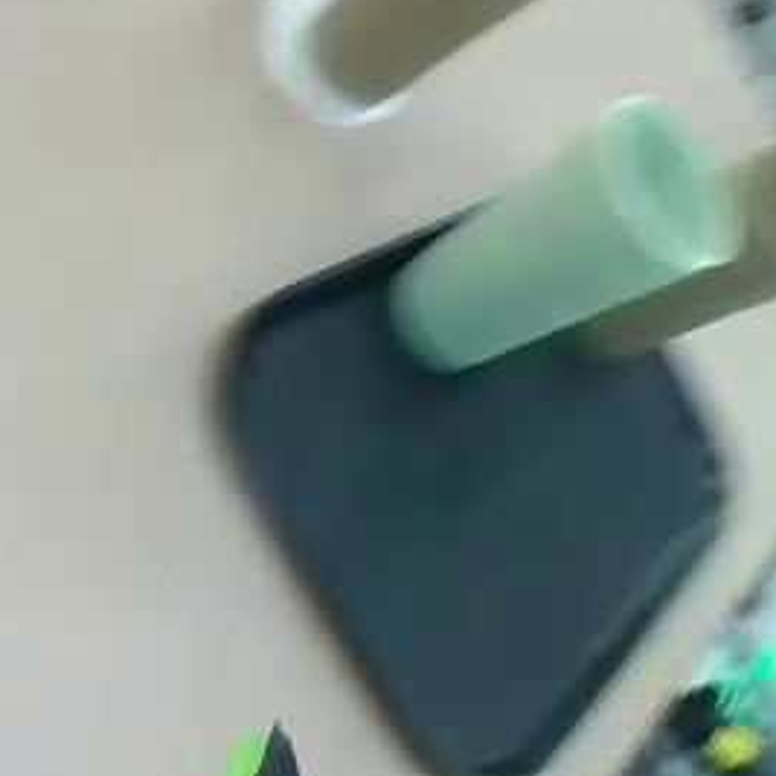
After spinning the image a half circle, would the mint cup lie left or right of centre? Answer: Left
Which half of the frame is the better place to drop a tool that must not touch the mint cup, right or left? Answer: Left
